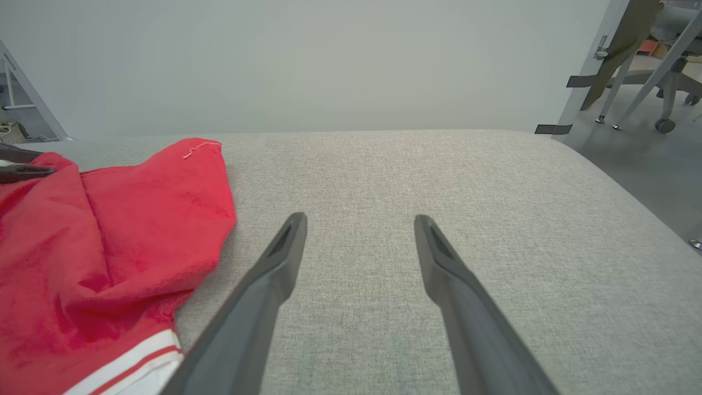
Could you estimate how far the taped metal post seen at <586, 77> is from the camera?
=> 44.8 centimetres
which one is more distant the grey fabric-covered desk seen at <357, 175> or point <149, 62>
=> Point <149, 62>
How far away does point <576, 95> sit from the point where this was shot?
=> 47.2 centimetres
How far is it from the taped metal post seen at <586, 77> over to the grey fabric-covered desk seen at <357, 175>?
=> 48.0 centimetres
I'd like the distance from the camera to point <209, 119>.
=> 59.3 centimetres
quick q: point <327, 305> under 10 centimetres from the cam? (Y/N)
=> N
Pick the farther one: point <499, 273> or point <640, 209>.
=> Point <640, 209>
